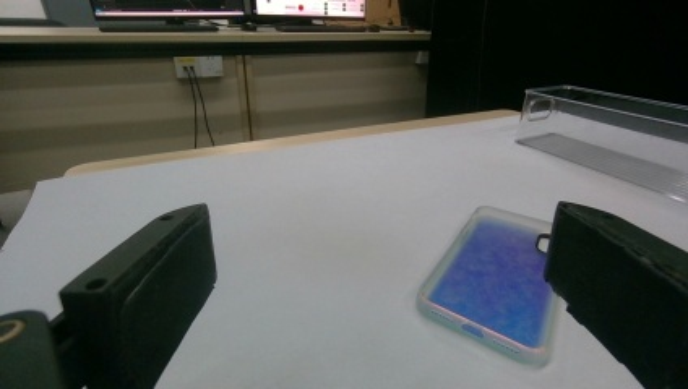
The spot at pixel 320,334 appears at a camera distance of 19.8 centimeters.
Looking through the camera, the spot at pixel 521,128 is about 48.9 centimeters away.
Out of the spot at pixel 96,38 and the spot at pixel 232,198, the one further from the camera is the spot at pixel 96,38.
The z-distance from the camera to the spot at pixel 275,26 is 165.9 centimeters.
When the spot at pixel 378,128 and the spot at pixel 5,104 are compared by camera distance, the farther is the spot at pixel 5,104.
